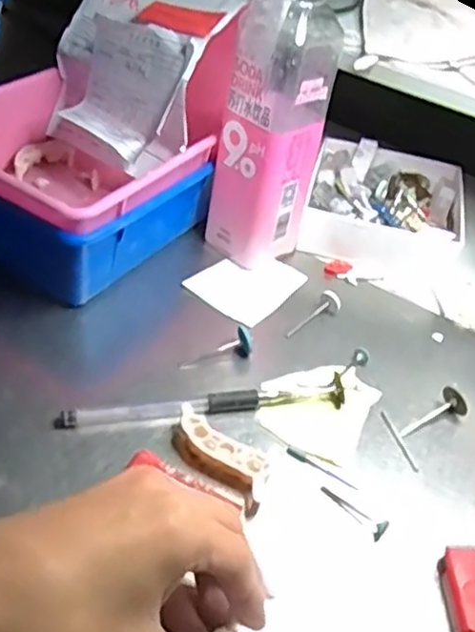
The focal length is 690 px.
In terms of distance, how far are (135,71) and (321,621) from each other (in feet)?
1.173

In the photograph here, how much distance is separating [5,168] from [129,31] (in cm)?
14.3

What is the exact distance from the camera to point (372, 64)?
1.645 ft

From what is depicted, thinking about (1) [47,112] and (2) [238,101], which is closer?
(2) [238,101]

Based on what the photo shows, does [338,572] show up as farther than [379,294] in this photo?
No

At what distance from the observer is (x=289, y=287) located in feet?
1.673

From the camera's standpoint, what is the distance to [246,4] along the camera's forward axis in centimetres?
44.2

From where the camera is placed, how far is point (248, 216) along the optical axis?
0.488 m

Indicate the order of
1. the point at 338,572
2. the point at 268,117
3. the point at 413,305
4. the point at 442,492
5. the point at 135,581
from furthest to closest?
the point at 413,305
the point at 268,117
the point at 442,492
the point at 338,572
the point at 135,581

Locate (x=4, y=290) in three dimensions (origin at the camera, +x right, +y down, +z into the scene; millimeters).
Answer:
(-163, -19, 484)

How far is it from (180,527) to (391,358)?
24.9cm

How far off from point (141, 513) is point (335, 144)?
0.435m

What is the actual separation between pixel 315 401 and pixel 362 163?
26.2 centimetres

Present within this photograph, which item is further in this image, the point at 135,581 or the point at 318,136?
the point at 318,136

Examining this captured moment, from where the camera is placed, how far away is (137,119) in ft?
1.534

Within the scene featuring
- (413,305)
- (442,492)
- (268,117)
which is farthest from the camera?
(413,305)

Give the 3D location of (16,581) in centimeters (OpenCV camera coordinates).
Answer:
(-7.2, 8.7, 23.3)

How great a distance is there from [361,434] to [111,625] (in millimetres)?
206

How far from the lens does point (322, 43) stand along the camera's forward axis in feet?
1.407

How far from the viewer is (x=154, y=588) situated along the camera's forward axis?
0.830 feet

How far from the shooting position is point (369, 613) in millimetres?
341

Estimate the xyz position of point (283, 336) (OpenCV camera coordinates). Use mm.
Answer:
(31, 14, 467)

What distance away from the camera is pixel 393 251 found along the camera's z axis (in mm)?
542
